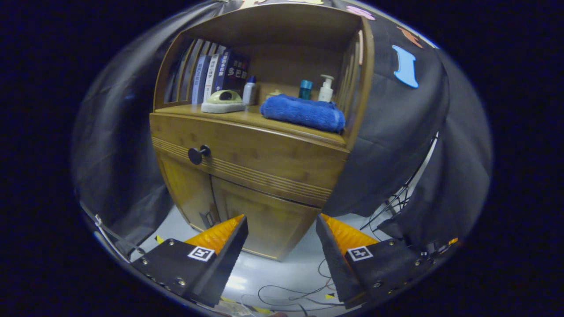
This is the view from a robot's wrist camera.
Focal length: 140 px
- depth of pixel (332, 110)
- Approximately 25.4 cm
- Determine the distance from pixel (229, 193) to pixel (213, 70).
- Approximately 49.5 cm
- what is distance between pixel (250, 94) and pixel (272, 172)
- Approximately 38.3 cm
